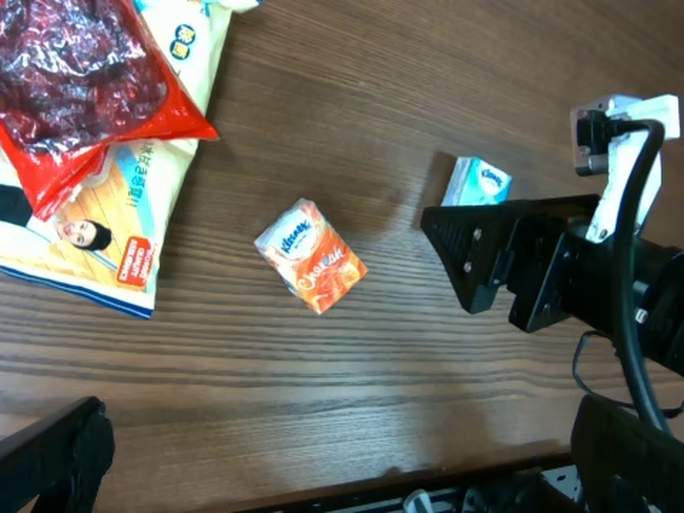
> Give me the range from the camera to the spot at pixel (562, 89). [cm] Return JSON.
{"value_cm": 45.9}
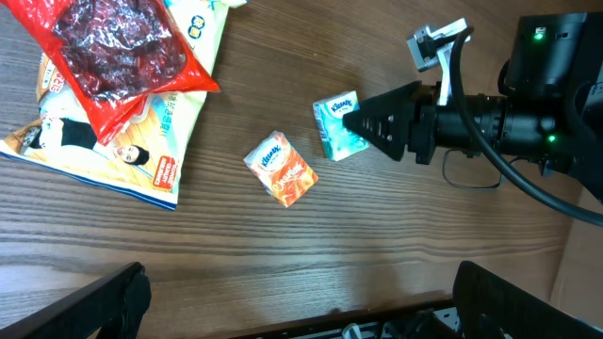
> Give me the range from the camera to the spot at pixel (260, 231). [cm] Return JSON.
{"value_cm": 36.8}
